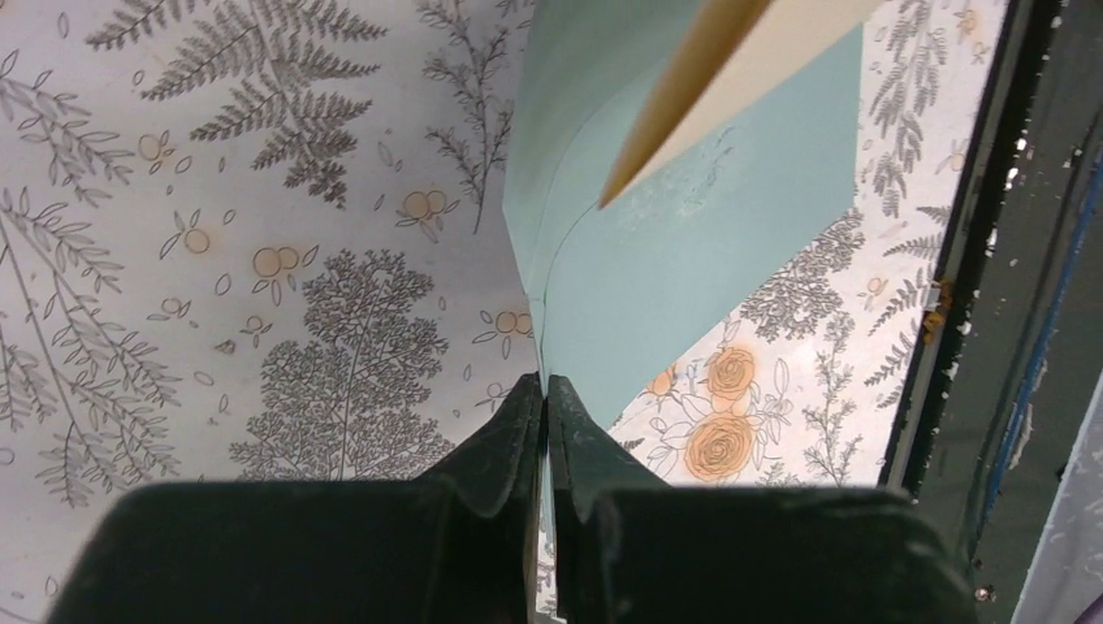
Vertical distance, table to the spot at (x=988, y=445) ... 0 millimeters
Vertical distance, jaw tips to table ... 94 millimeters
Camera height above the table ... 228 millimeters
